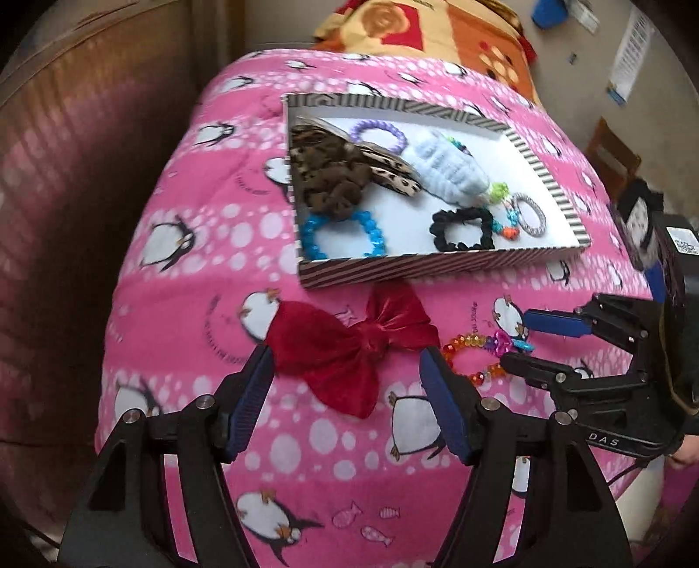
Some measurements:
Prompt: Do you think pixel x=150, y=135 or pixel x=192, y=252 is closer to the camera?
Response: Pixel x=192, y=252 sits closer.

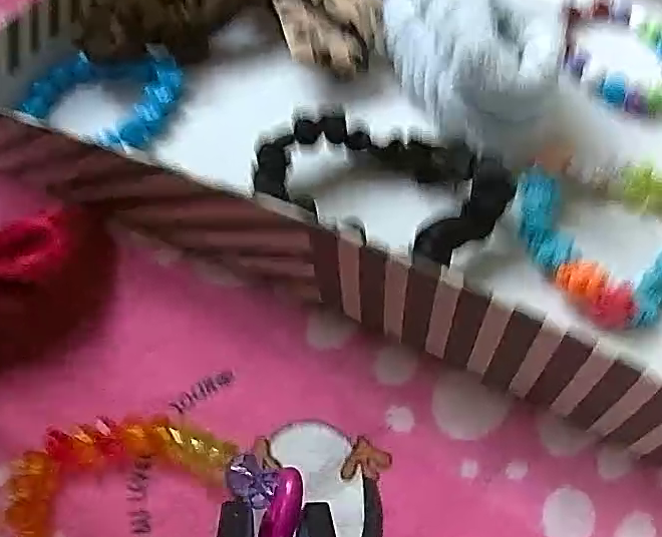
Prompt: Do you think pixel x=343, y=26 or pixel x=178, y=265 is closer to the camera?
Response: Pixel x=178, y=265 sits closer.

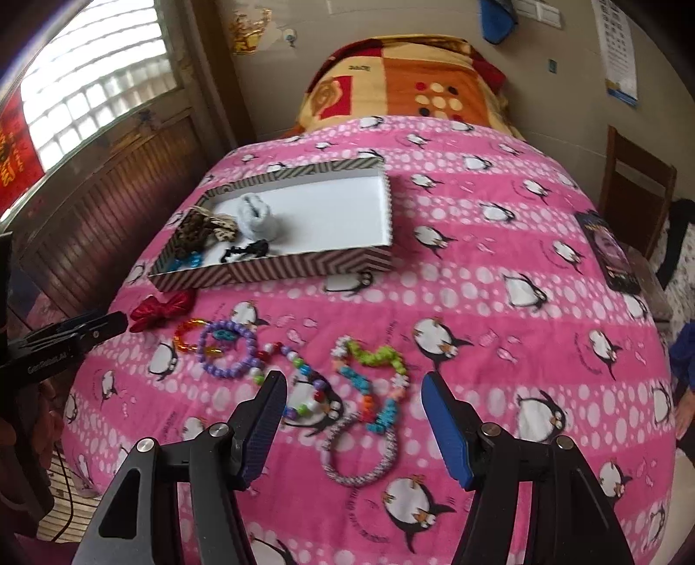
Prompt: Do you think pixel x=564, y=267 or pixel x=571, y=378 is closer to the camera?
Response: Pixel x=571, y=378 sits closer.

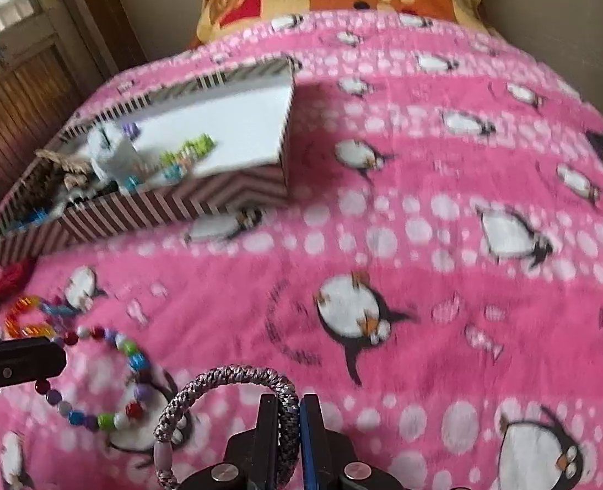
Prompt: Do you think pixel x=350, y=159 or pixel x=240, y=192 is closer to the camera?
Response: Pixel x=240, y=192 sits closer.

